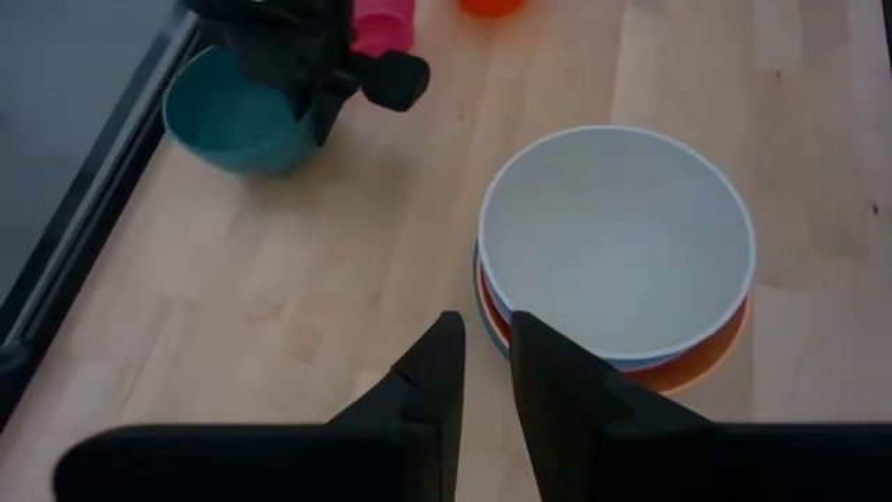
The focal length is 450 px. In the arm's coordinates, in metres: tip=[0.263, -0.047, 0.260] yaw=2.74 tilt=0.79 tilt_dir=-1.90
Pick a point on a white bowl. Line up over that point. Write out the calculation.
White bowl: at (618, 239)
Spot straight below the gripper: (490, 424)
Error right in the picture ≈ 0.082 m
Error up in the picture ≈ 0.096 m
Picture right, in the arm's axes = (cos(yaw), sin(yaw)) = (cos(2.74), sin(2.74)) = (-0.920, 0.391)
Picture up, in the arm's axes = (-sin(yaw), cos(yaw)) = (-0.391, -0.920)
Move = error right * picture right + error up * picture up = 0.082 * (-0.920, 0.391) + 0.096 * (-0.391, -0.920) = (-0.113, -0.056) m
Goal = tip + move = (0.263, -0.047) + (-0.113, -0.056) = (0.150, -0.103) m
Length of the move = sqrt((-0.113)^2 + (-0.056)^2) = 0.126 m
Lined up before moving (within 0.02 m)? 0.126 >= 0.02, so no
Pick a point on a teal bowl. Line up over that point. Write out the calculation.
Teal bowl: at (230, 123)
Spot straight below the gripper: (490, 424)
Error right in the picture ≈ -0.249 m
Error up in the picture ≈ 0.282 m
Picture right, in the arm's axes = (cos(yaw), sin(yaw)) = (cos(2.74), sin(2.74)) = (-0.920, 0.391)
Picture up, in the arm's axes = (-sin(yaw), cos(yaw)) = (-0.391, -0.920)
Move = error right * picture right + error up * picture up = -0.249 * (-0.920, 0.391) + 0.282 * (-0.391, -0.920) = (0.119, -0.357) m
Goal = tip + move = (0.263, -0.047) + (0.119, -0.357) = (0.382, -0.404) m
Length of the move = sqrt(0.119^2 + (-0.357)^2) = 0.376 m
Lined up before moving (within 0.02 m)? 0.376 >= 0.02, so no
